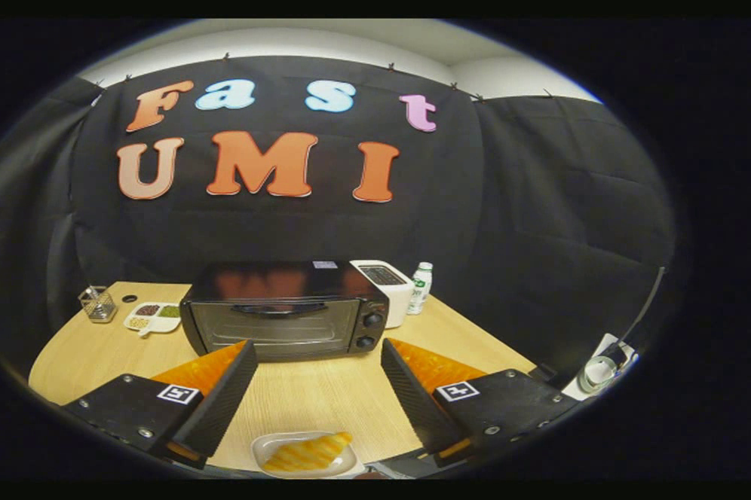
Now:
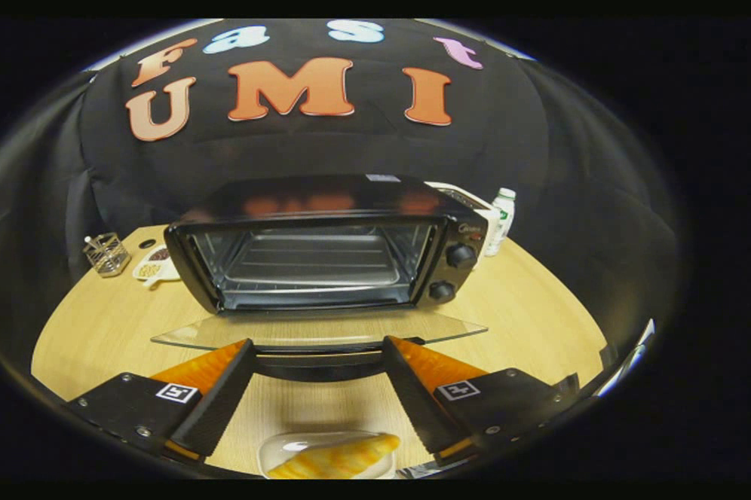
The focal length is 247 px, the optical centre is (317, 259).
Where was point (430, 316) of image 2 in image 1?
[361, 359]
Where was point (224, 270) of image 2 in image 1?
[211, 330]
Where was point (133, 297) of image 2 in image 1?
[127, 342]
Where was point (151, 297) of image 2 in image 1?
[144, 344]
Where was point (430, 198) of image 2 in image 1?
[360, 275]
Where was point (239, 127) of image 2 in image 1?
[214, 201]
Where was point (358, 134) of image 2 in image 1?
[312, 214]
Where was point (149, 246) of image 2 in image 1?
[132, 301]
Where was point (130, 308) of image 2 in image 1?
[126, 351]
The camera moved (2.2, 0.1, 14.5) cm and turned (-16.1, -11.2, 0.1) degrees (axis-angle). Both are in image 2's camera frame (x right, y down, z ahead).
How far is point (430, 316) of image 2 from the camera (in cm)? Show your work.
In image 1: (361, 359)
Lens distortion: too large to triangulate
Depth ≈ 35.7 cm
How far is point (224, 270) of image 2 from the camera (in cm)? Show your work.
In image 1: (211, 330)
Lens distortion: too large to triangulate
Depth ≈ 35.5 cm
